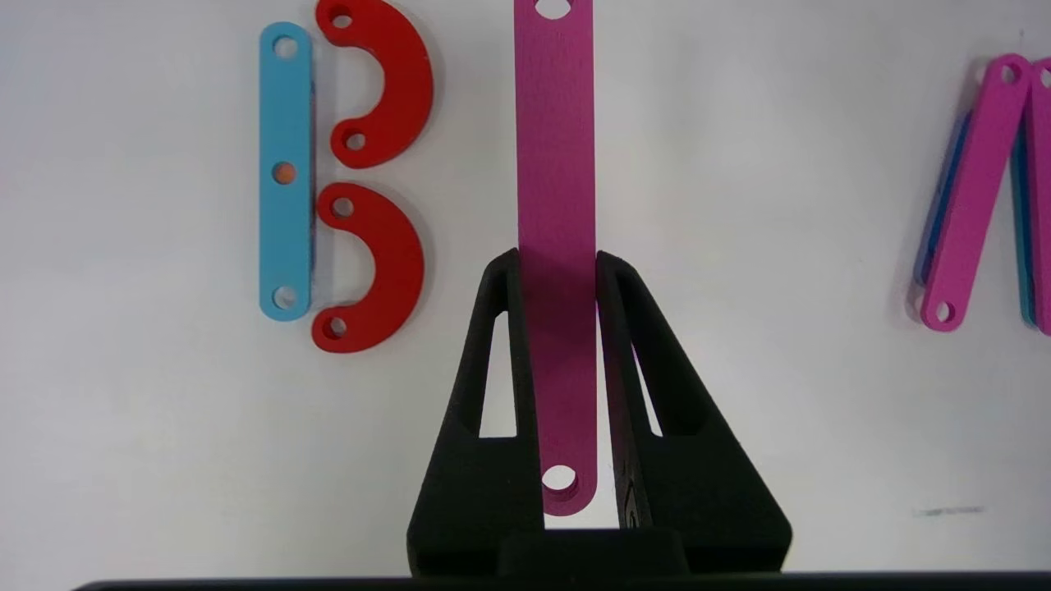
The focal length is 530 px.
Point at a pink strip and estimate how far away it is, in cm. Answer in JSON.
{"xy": [553, 42], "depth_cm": 12.6}
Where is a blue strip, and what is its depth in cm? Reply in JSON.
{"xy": [286, 72], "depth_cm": 21.2}
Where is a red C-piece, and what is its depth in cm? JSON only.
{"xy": [381, 31], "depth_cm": 22.0}
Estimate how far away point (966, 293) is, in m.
0.242
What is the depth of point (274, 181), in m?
0.213
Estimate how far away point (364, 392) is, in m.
0.229
